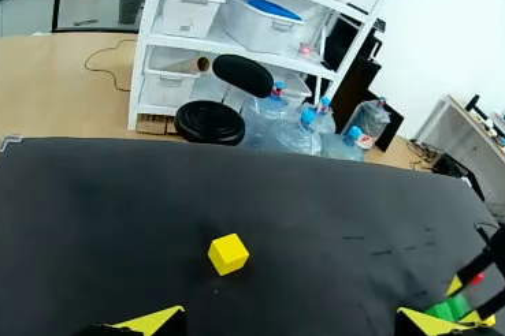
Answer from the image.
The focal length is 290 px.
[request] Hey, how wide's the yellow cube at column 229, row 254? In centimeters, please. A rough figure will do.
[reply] 4 centimeters
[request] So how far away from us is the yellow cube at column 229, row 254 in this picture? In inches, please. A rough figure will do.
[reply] 11 inches
